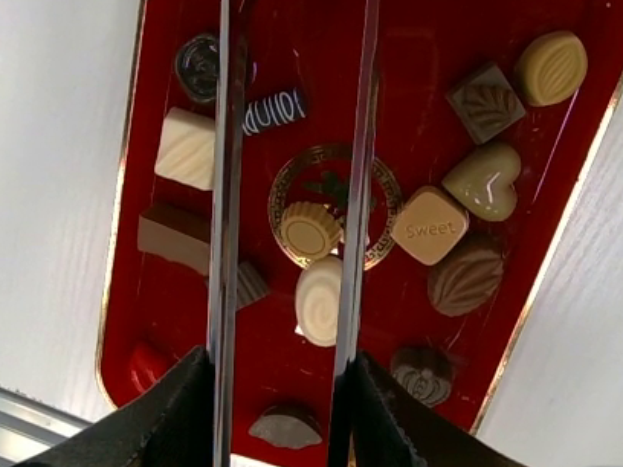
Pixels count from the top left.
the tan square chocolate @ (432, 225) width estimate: 2.4cm
